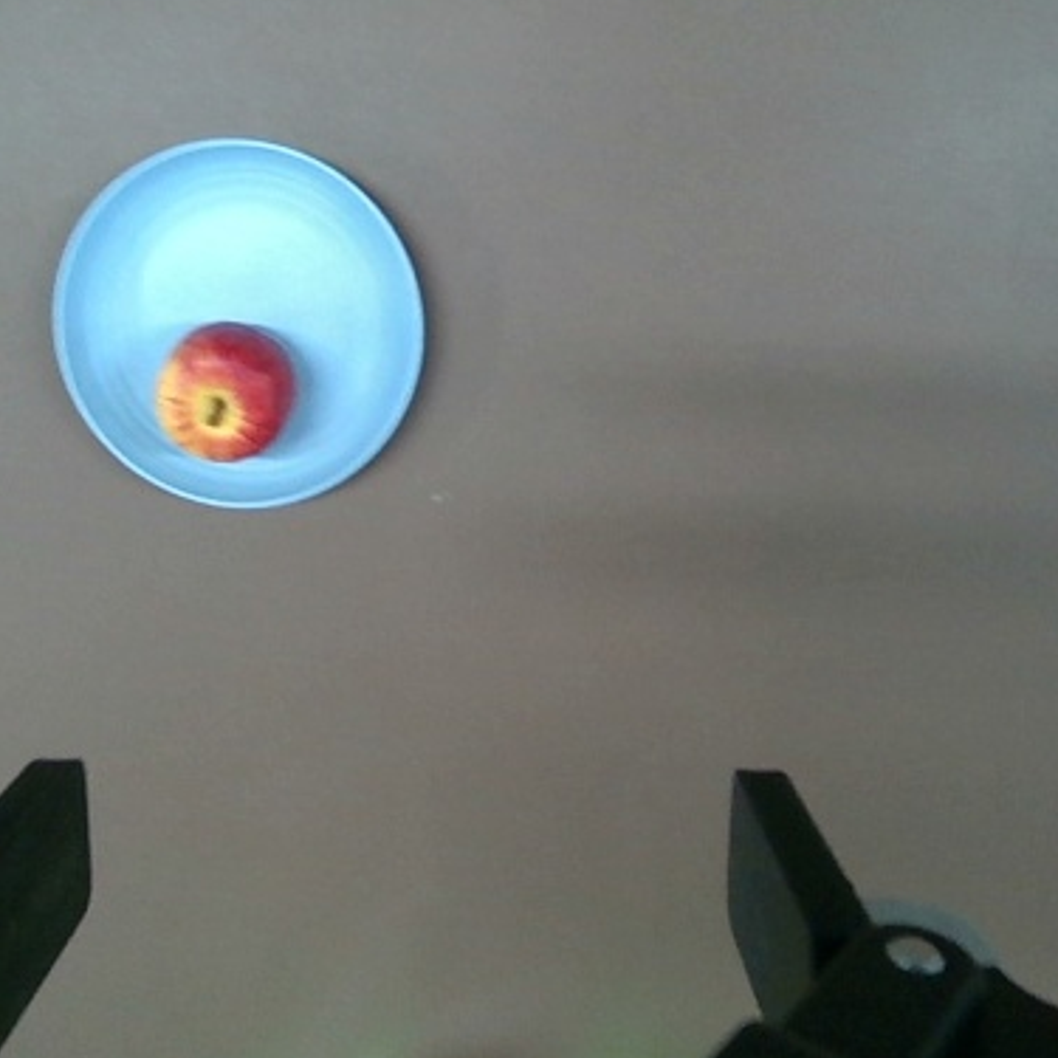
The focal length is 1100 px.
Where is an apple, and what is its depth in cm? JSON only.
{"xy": [229, 379], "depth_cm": 55.7}
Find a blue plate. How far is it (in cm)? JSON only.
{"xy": [224, 229], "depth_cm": 59.9}
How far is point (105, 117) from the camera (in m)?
0.60
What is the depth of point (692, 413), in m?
0.62
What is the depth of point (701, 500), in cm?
62.6
